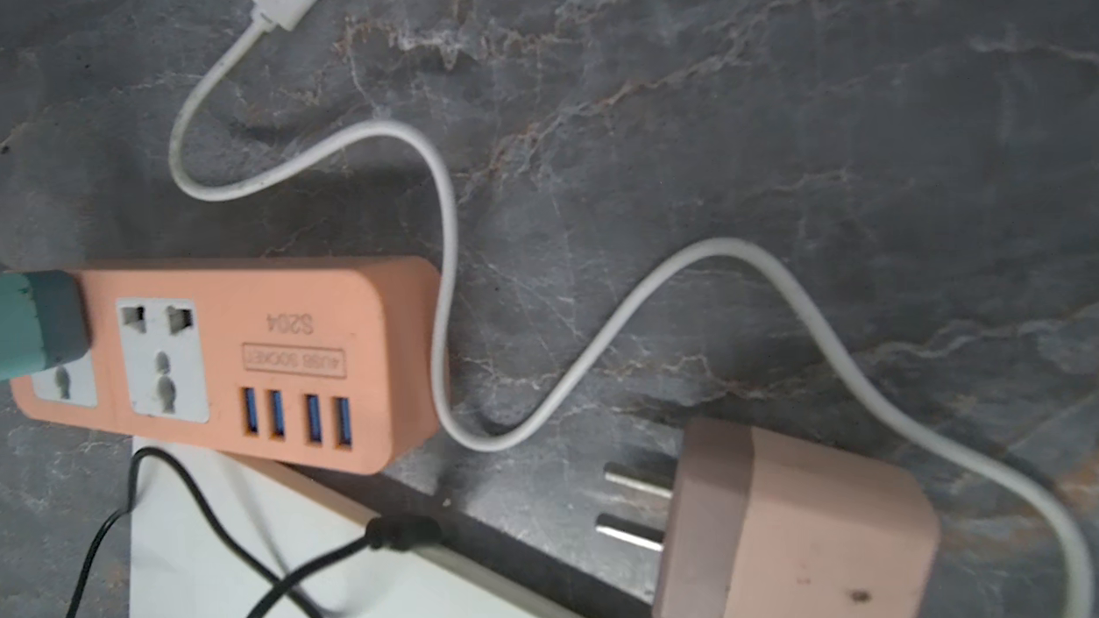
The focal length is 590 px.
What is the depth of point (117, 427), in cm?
18.7
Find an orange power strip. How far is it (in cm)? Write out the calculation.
Pixel: (246, 357)
Opposite edges: (224, 451), (225, 261)
Apparent span = √((225 − 224)² + (451 − 261)²) = 190 px
Actual span ≈ 5.1 cm
Depth = focal length × actual span / apparent span = 590 × 5.1 / 190 = 15.8 cm
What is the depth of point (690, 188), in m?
0.14
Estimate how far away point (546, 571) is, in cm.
16.8
